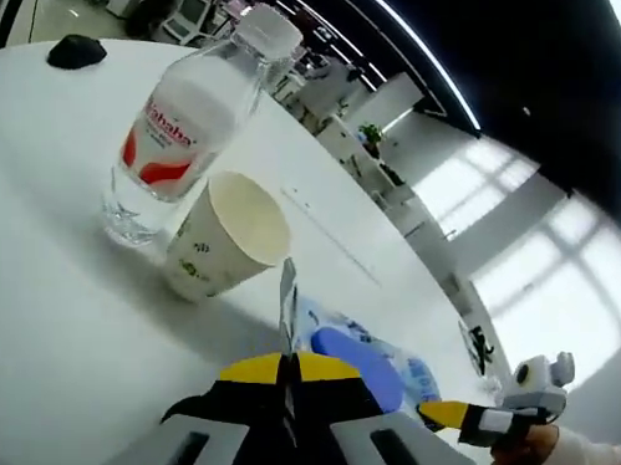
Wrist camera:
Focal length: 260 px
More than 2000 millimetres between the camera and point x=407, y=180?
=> Yep.
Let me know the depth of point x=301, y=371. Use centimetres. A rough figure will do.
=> Approx. 9 centimetres.
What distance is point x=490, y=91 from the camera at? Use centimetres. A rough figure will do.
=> Approx. 285 centimetres.
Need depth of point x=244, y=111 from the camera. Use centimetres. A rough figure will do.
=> Approx. 12 centimetres.
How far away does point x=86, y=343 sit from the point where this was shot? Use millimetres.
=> Approx. 98 millimetres.
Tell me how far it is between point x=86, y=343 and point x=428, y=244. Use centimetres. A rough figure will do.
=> Approx. 217 centimetres.
